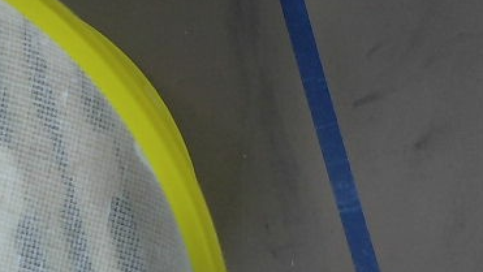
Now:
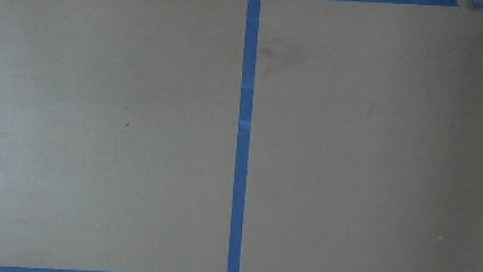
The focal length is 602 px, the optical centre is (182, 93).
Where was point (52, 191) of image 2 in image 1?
out of view
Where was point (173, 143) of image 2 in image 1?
out of view
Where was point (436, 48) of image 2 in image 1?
out of view
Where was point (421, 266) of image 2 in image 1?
out of view
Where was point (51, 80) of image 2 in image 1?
out of view
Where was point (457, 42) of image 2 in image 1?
out of view
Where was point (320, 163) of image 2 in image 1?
out of view
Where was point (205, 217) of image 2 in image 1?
out of view
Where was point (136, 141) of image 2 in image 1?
out of view
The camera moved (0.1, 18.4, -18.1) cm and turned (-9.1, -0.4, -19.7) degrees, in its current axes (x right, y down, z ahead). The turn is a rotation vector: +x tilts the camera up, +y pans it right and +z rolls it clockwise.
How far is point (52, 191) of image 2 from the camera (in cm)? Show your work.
Same point in image 1: out of view, so can't triangulate
Depth ≈ 48.5 cm
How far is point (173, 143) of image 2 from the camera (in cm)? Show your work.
Same point in image 1: out of view, so can't triangulate
Depth ≈ 47.7 cm
